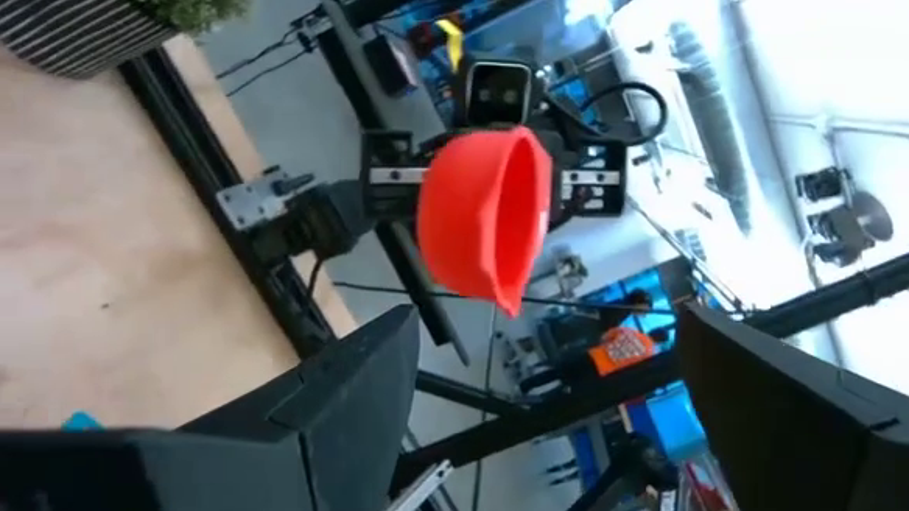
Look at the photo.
From the camera, how far is the red cup?
A) 1.472 meters
B) 0.145 meters
C) 0.314 meters
D) 0.680 meters
B) 0.145 meters
If the end effector should aim straight at the red cup, what in-plane move is needed?
left by 0.015 meters, up by 0.017 meters
